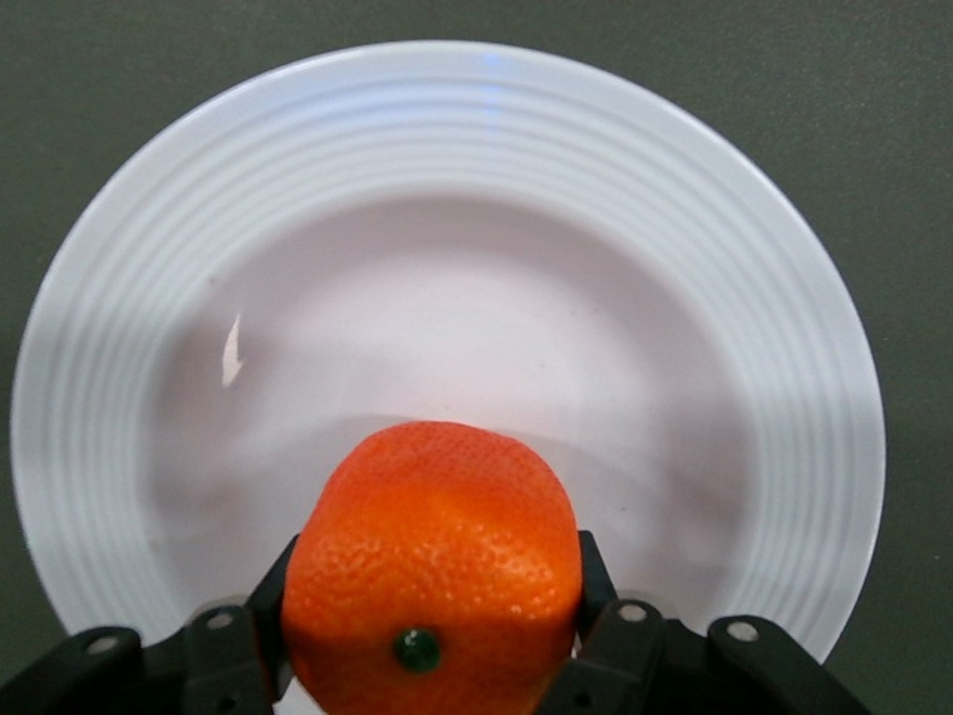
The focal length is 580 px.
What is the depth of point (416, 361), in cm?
16.2
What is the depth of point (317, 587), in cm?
10.9
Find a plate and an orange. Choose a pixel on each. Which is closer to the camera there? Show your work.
Plate: pixel (492, 237), depth ≈ 14.7 cm
Orange: pixel (435, 580), depth ≈ 10.7 cm
Depths: 10.7 < 14.7
Closer to the camera: orange
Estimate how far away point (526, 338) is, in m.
0.159
